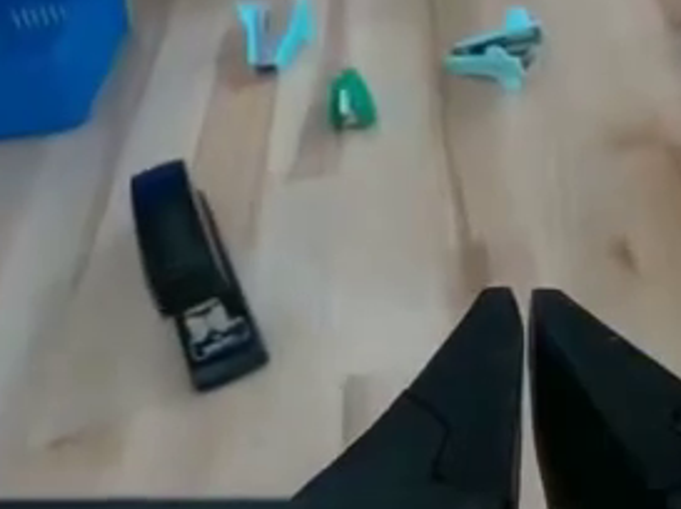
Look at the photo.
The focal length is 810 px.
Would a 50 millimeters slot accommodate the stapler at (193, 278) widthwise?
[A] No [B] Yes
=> [B]
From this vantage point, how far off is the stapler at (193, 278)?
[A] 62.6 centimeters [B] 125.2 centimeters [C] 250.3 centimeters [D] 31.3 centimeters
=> [D]
